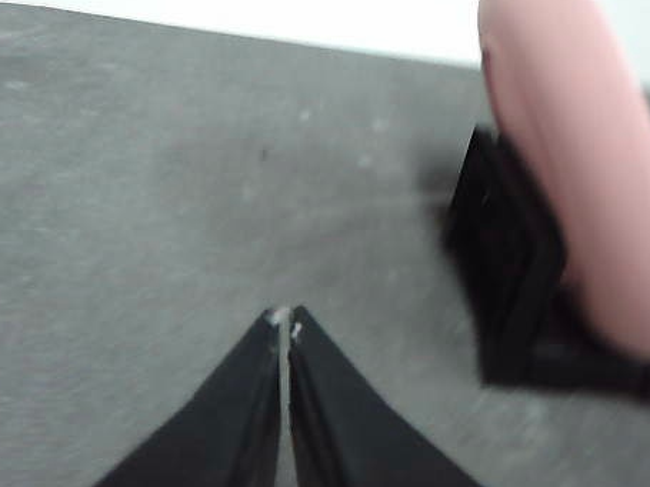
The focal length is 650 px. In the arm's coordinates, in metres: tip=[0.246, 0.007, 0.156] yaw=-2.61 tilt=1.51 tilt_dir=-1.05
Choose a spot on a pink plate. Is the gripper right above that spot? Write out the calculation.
Pink plate: at (583, 159)
Spot straight below the gripper: below the image
Gap right in the image ≈ 0.105 m
Gap up in the image ≈ 0.114 m
Image right, in the arm's axes = (cos(yaw), sin(yaw)) = (cos(-2.61), sin(-2.61)) = (-0.862, -0.507)
Image up, in the arm's axes = (-sin(yaw), cos(yaw)) = (0.507, -0.862)
Move = gap right · image right + gap up · image up = 0.105 · (-0.862, -0.507) + 0.114 · (0.507, -0.862) = (-0.033, -0.152) m
Goal = tip + move = (0.246, 0.007) + (-0.033, -0.152) = (0.213, -0.145) m
Distance to move = √((-0.033)² + (-0.152)²) = 0.156 m
Lined up (within 0.02 m)? 0.156 ≥ 0.02, so no
